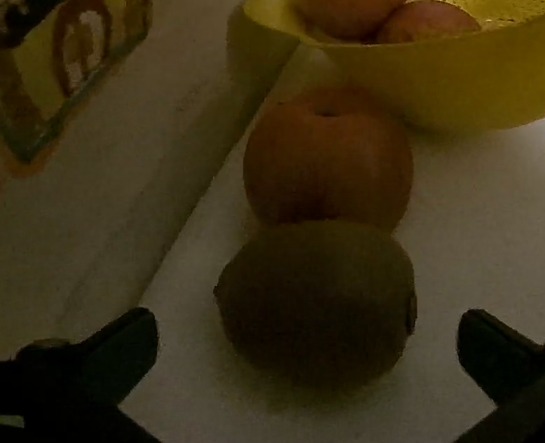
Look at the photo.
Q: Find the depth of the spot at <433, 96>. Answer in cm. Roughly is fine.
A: 21cm
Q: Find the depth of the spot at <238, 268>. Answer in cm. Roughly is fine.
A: 16cm
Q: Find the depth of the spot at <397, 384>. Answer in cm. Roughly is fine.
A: 17cm
